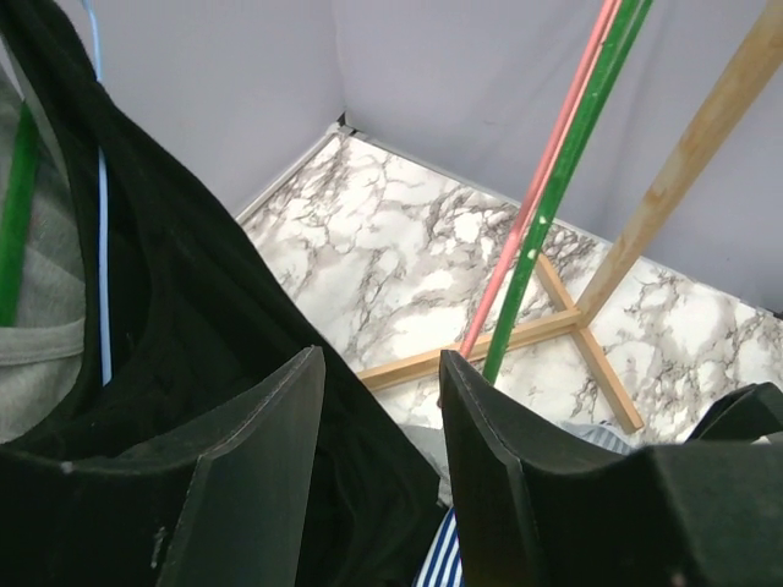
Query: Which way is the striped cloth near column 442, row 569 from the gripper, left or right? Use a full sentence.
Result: The lateral correction needed for the striped cloth near column 442, row 569 is to the right.
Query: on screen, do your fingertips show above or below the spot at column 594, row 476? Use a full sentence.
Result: The fingertips appear above the spot at column 594, row 476 in the shot.
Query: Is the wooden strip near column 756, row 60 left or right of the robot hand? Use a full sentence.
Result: With the gripper as reference, the wooden strip near column 756, row 60 sits to the right.
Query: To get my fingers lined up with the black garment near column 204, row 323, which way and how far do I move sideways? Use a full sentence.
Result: The sideways correction needed to align the end effector with the black garment near column 204, row 323 is 110 mm to the left.
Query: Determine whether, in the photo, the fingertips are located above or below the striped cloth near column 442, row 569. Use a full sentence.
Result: In the photo, the fingertips are above the striped cloth near column 442, row 569.
